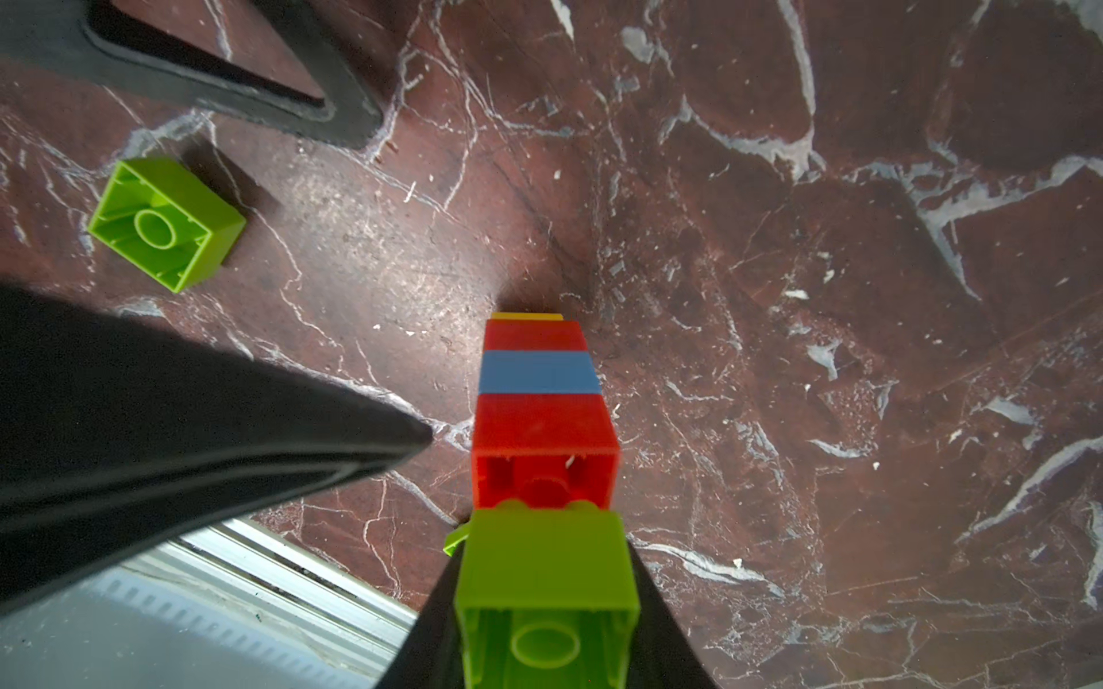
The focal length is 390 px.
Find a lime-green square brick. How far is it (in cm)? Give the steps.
Location: (162, 219)
Edge pixels: (133, 263), (195, 177)
Size in the image = √((195 − 133)² + (263 − 177)²) = 106 px
Real size ≈ 3.7 cm
Depth = focal length × real size ÷ size in the image = 390 × 3.7 ÷ 106 = 13.6 cm
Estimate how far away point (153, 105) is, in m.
0.141
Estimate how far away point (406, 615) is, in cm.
28.2
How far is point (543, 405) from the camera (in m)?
0.094
